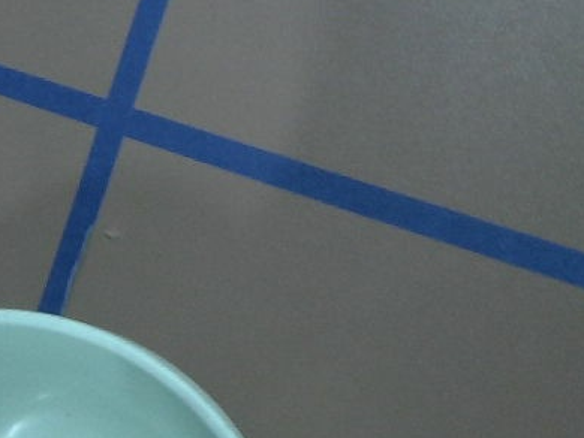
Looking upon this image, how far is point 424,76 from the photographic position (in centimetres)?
22.0

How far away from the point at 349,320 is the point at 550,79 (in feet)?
0.309

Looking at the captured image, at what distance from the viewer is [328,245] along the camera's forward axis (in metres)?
0.220

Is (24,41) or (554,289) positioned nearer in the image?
(554,289)

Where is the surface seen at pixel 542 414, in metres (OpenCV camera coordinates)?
(0.074, 0.058, 0.210)

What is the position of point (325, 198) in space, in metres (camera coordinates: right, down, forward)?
(0.010, -0.007, 0.221)

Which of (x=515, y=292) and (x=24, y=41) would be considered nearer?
(x=515, y=292)

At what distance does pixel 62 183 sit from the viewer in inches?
9.08

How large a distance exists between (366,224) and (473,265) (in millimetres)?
34

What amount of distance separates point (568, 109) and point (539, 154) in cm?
1.6

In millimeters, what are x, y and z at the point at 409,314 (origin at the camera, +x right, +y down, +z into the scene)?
(36, 30, 216)

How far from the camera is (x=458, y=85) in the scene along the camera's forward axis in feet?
0.716

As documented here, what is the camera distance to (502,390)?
8.32 inches

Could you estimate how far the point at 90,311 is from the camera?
227mm

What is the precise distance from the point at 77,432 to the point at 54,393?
0.52 inches

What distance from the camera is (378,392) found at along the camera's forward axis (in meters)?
0.215

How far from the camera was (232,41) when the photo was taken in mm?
227

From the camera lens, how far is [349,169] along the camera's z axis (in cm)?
22.0

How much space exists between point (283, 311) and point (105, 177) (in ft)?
0.246
